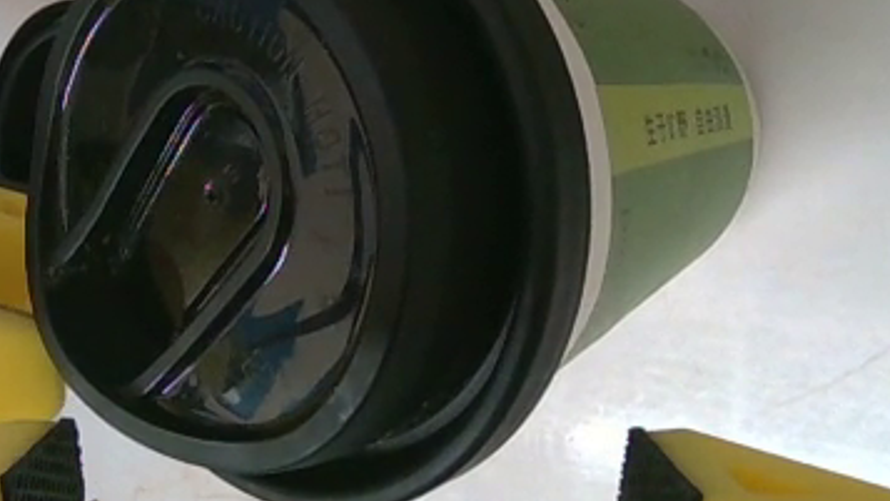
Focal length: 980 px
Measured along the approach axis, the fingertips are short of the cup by two centimetres.
